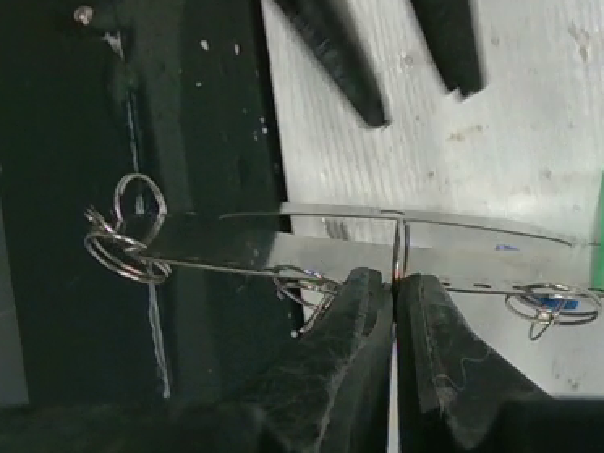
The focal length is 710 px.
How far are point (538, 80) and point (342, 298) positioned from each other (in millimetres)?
180

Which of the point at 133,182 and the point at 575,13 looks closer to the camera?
the point at 575,13

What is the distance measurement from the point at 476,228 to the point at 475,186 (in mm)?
18

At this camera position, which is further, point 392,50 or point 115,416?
point 392,50

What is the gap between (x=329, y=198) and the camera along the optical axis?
29.6 cm

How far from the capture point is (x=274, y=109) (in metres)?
0.301

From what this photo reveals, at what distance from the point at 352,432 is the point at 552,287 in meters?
0.211

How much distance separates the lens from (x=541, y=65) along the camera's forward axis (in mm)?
263

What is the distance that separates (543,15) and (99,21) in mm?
192

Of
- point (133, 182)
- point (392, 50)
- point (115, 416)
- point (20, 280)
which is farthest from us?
point (20, 280)

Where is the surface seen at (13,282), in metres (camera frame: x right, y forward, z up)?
(-0.130, 0.345, -0.025)

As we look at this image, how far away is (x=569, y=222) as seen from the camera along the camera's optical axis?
264 mm

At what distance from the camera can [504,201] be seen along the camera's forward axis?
272 mm

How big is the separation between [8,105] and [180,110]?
0.084 metres

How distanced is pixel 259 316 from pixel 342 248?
0.154 ft

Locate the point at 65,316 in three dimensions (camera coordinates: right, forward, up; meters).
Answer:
(-0.104, 0.337, -0.040)

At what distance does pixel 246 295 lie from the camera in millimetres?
310

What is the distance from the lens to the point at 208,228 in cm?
31.4

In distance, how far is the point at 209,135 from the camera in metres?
0.310

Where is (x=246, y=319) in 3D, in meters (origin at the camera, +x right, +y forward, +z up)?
(-0.022, 0.311, -0.040)

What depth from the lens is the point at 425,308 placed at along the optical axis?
113 mm

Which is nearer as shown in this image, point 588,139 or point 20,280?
point 588,139

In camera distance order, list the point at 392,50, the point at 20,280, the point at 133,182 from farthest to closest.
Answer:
the point at 20,280
the point at 133,182
the point at 392,50
